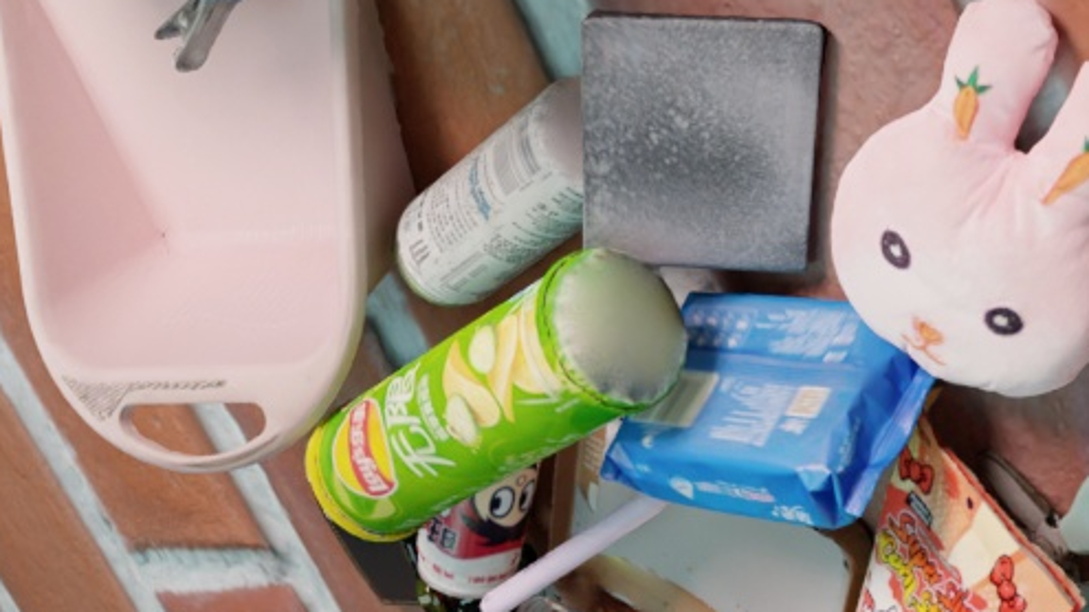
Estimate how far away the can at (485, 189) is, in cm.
91.8
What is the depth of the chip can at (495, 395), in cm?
89.7
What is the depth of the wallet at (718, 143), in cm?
82.6
